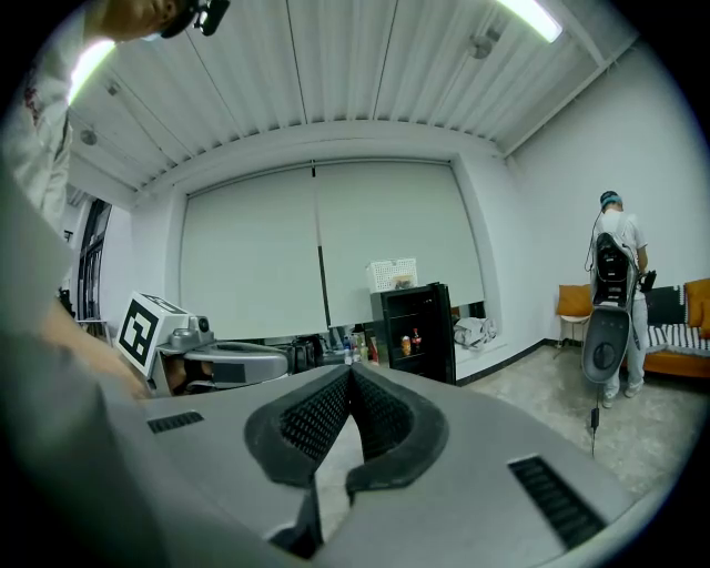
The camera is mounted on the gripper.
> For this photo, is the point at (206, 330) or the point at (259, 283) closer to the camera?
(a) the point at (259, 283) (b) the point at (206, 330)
b
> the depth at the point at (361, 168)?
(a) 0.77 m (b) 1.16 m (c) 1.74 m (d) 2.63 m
c
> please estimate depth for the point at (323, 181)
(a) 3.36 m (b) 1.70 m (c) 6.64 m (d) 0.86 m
b
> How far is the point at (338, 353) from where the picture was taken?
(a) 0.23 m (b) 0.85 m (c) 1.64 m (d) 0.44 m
c
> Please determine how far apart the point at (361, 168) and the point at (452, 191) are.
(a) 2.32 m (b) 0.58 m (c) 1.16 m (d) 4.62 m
c
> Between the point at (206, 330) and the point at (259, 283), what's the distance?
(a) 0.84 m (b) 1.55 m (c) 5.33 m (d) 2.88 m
b
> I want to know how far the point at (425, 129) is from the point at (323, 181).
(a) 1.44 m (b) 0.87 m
a
